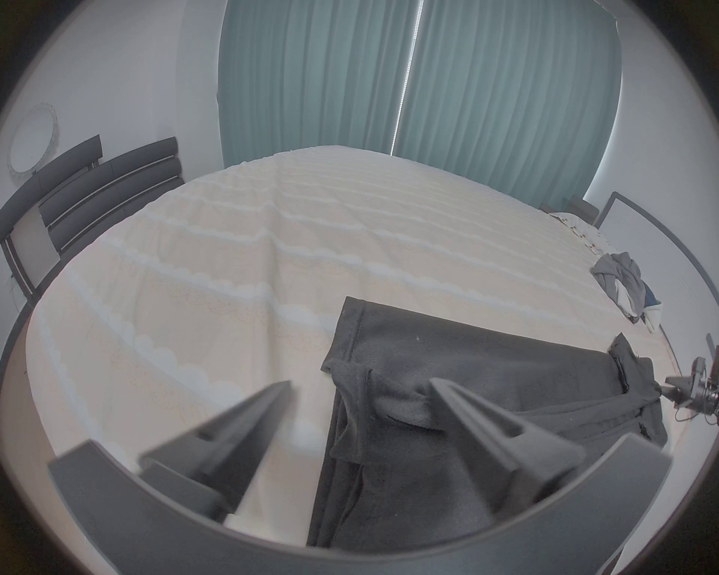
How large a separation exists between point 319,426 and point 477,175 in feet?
5.626

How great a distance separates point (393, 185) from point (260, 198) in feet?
1.025

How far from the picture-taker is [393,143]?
122.2 cm

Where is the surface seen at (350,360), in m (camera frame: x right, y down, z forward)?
(-0.005, 0.045, 0.116)

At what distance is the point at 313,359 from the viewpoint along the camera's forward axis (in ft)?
0.396

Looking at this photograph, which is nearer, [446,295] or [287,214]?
[446,295]

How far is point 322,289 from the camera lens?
16.5 cm

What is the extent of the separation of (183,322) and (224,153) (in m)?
2.306

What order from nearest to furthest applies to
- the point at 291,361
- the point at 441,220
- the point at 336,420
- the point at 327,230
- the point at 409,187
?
the point at 336,420, the point at 291,361, the point at 327,230, the point at 441,220, the point at 409,187

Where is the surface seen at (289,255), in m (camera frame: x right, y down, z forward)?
(-0.071, -0.033, 0.191)

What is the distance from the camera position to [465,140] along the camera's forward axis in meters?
1.071

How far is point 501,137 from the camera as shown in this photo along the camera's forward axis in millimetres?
968

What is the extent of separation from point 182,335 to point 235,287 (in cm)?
5.8

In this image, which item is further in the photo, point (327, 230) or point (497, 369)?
point (327, 230)

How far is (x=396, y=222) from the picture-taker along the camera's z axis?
0.934ft

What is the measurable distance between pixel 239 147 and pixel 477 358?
2288mm

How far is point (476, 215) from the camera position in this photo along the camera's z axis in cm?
41.3

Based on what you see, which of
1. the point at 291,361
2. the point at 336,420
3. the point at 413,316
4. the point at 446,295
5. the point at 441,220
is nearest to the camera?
the point at 336,420

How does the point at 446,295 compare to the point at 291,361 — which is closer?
the point at 291,361

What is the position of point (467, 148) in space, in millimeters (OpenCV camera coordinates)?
(785, -1008, 1101)

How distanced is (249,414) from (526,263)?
421mm

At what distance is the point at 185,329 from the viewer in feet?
0.375

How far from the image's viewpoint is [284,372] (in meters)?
0.111
